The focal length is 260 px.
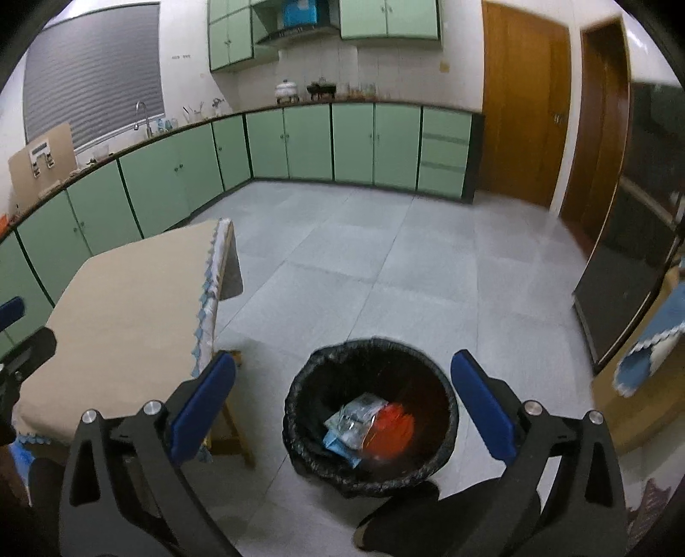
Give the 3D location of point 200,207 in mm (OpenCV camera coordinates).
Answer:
(-1231, -626, 1943)

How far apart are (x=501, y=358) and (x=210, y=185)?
237.4cm

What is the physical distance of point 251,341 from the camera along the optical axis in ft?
3.112

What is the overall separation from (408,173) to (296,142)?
3.315ft

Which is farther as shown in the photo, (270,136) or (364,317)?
(270,136)

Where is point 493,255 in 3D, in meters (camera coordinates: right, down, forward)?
(0.872, -0.148, 1.356)

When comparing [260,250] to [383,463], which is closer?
[383,463]

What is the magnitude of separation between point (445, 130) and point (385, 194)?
2.386 feet

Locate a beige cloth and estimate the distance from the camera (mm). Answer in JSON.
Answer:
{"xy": [128, 309], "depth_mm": 375}

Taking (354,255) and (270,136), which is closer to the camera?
(354,255)

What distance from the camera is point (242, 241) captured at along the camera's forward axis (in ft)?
5.073

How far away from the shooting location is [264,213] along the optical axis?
6.067 ft

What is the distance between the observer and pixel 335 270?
50.28 inches

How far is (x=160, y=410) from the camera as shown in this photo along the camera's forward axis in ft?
0.208

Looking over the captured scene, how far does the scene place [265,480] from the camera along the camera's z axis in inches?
21.74

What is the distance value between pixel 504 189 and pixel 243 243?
2321 mm

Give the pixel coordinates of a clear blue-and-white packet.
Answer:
(355, 413)

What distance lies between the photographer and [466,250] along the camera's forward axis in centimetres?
139.1

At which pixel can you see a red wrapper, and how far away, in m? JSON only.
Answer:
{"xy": [392, 433], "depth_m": 0.511}

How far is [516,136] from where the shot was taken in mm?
1728

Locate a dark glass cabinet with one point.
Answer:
[629, 256]

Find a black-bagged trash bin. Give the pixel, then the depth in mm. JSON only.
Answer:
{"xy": [372, 348], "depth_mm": 568}
